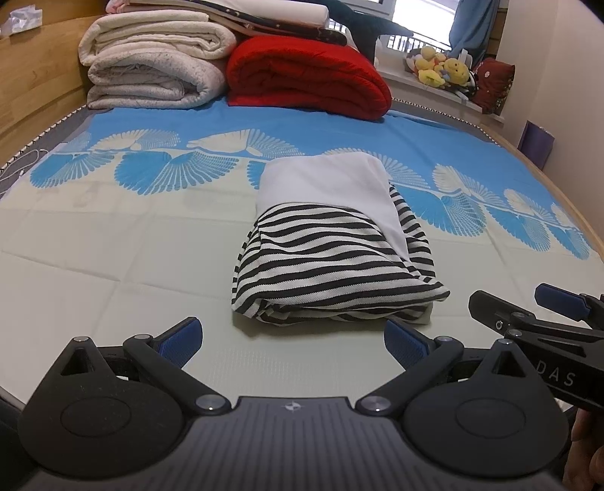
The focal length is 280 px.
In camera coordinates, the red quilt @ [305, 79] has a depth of 30.9 inches.
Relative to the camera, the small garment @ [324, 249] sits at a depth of 11.6 inches.
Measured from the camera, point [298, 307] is 11.1 inches away.
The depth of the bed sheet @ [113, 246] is 13.7 inches.
